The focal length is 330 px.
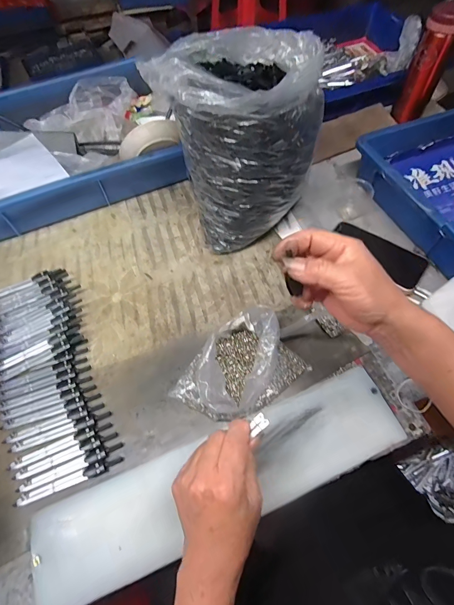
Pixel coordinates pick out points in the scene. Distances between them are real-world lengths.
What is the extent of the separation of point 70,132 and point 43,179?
0.113m

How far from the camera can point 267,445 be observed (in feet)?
1.184

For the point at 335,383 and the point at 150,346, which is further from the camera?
the point at 150,346

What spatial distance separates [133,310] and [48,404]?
0.157 meters

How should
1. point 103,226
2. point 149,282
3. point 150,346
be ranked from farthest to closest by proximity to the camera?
point 103,226 > point 149,282 > point 150,346

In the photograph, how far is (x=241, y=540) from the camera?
0.244 metres

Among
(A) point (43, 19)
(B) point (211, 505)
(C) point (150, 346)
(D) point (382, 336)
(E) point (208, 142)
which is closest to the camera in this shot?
(B) point (211, 505)

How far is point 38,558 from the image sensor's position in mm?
316

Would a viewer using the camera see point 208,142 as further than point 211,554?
Yes

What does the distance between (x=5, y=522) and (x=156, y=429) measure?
171 mm

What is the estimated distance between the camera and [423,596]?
0.681 feet

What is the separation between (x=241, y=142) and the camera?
0.369 metres

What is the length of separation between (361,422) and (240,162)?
0.338 meters

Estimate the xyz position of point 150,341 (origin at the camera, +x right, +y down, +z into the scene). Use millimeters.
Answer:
(-104, 52, 441)

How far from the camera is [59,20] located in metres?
1.749

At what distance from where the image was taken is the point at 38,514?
33.4 cm

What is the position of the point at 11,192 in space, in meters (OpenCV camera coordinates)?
(-0.316, -0.161, 0.478)

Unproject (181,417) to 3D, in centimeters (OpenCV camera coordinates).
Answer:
(-5.5, 13.7, 38.9)

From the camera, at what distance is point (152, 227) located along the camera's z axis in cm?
54.1

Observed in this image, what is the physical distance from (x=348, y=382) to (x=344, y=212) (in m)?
0.295

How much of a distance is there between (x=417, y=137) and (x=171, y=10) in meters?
2.057

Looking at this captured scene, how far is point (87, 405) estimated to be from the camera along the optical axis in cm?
39.4

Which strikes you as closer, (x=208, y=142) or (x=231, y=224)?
(x=208, y=142)
